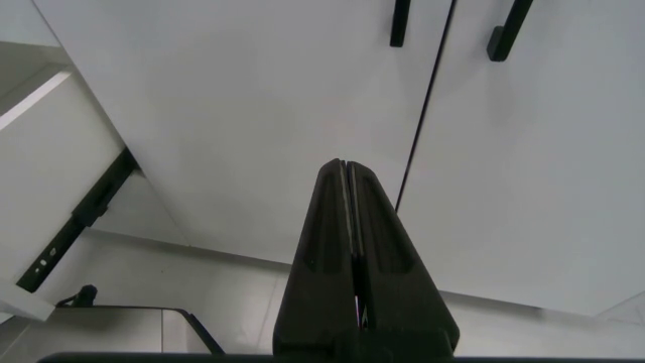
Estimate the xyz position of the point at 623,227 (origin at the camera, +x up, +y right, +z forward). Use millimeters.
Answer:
(-60, 425, 466)

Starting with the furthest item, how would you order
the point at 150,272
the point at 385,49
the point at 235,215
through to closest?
the point at 150,272, the point at 235,215, the point at 385,49

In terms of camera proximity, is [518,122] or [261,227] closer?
[518,122]

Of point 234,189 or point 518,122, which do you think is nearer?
point 518,122

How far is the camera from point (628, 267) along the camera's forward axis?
521mm

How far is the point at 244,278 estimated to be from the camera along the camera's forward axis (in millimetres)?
761

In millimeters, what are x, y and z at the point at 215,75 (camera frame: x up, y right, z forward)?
(121, -118, 364)

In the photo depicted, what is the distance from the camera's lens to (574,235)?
19.62 inches

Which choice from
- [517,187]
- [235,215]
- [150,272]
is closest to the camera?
[517,187]

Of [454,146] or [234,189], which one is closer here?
[454,146]

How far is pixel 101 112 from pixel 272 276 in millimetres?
485

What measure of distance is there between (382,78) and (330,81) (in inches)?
2.16

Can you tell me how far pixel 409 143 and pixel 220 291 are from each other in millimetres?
555

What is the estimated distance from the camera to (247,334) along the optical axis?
0.69 m

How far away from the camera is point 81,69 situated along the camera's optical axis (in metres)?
0.38

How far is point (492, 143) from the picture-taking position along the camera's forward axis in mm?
390

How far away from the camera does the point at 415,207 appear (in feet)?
1.65

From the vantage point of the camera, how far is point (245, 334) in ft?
2.26

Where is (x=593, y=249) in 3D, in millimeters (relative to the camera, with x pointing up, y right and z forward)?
(-101, 423, 515)

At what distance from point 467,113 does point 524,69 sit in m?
0.07

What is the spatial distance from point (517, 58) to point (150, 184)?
541 mm

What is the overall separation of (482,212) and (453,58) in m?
0.26

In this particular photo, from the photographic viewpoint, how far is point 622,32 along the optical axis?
27.7 centimetres
